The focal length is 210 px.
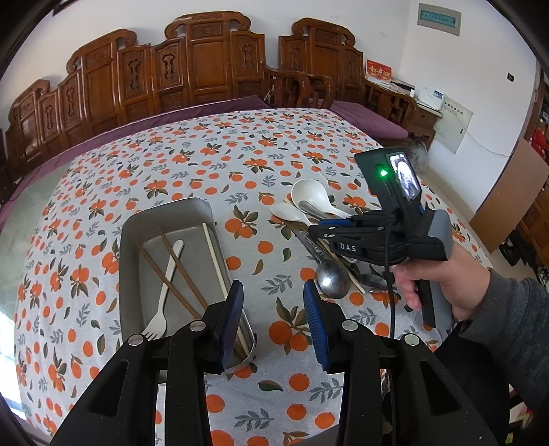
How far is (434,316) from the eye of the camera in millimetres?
180

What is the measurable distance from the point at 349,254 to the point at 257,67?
1.364 meters

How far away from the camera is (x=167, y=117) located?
35.90 inches

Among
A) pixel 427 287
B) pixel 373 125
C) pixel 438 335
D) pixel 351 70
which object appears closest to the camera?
pixel 427 287

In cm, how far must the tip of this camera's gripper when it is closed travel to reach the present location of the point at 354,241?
11.0

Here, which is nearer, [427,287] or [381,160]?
[381,160]

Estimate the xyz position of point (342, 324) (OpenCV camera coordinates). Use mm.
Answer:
(29, 38, 79)

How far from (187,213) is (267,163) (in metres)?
0.215

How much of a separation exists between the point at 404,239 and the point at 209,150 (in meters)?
0.440

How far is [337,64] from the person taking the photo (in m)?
1.132

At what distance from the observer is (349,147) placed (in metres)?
0.513

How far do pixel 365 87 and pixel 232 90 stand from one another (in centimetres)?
101.5

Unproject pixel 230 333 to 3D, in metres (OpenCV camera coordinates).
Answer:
(-0.020, 0.046, 0.087)

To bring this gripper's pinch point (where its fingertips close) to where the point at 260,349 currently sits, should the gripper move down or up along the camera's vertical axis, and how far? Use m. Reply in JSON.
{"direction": "down", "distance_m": 0.088}

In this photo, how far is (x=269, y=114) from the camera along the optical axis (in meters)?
0.634

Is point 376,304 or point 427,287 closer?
point 427,287

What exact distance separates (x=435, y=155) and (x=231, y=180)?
1895 mm

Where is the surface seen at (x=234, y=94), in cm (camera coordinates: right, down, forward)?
(-24.8, -86.6, 109.4)

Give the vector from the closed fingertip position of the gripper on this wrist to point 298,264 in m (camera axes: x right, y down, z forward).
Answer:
(0.032, 0.005, 0.142)

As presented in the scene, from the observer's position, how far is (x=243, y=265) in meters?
0.266

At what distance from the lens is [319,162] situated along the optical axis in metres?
0.441

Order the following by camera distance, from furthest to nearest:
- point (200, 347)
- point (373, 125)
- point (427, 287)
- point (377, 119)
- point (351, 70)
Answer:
point (351, 70) > point (377, 119) > point (373, 125) > point (427, 287) > point (200, 347)

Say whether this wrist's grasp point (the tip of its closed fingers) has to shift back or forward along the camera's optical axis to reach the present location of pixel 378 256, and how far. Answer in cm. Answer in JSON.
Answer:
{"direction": "forward", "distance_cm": 4.5}

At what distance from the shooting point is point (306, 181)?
33.3cm

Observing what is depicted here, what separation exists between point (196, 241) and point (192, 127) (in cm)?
44.9

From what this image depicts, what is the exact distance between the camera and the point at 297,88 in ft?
2.621
